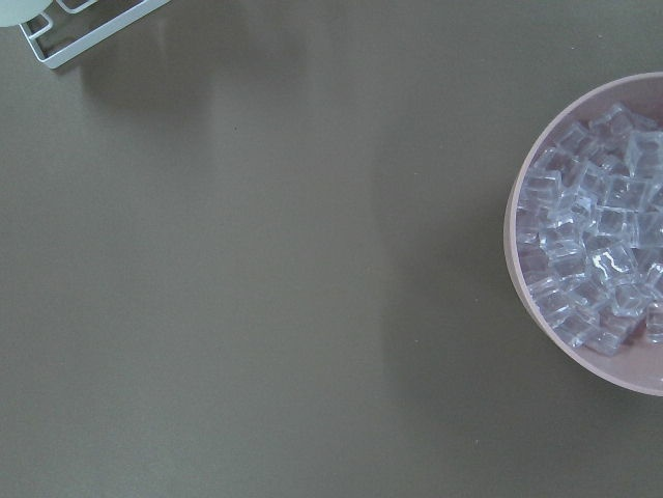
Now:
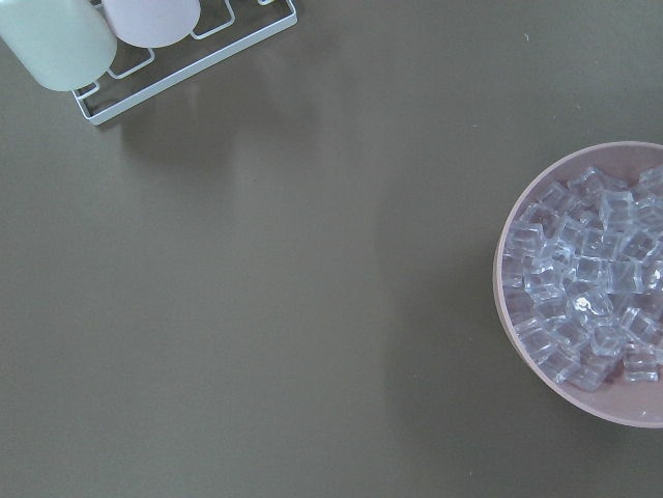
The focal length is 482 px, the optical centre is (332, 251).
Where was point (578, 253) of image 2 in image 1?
[600, 204]
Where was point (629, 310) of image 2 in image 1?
[654, 266]
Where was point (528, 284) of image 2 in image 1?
[543, 240]
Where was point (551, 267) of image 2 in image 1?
[570, 219]
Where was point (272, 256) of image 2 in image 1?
[257, 214]
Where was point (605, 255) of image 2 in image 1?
[631, 205]
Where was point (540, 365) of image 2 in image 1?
[555, 329]
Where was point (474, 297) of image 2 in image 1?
[481, 254]
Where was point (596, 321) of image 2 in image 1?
[617, 278]
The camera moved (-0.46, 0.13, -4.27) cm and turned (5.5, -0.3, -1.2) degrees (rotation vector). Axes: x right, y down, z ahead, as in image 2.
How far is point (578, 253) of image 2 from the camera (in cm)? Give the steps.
Match in image 1: (600, 204)
Lens distortion: small
With the camera's turn undone = (600, 204) rotated by (-5.5, 0.3, 1.2) degrees = (603, 256)
Shift in x = 603 − 578 = 25 px
Pixels from centre = 603 − 332 = 271 px
Depth = (focal length × move right − pixels from centre × move ahead) / shift = (482 × (-0.46) − 271 × (-4.27)) / 25 = (-221.72 − (-1157.17)) / 25 = 935.45 / 25 = 37.4 cm
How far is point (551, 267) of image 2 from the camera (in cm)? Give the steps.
Match in image 1: (570, 219)
Lens distortion: small
With the camera's turn undone = (570, 219) rotated by (-5.5, 0.3, 1.2) degrees = (573, 270)
Shift in x = 573 − 551 = 22 px
Pixels from centre = 573 − 332 = 241 px
Depth = (focal length × move right − pixels from centre × move ahead) / shift = (482 × (-0.46) − 241 × (-4.27)) / 22 = (-221.72 − (-1029.07)) / 22 = 807.35 / 22 = 36.7 cm
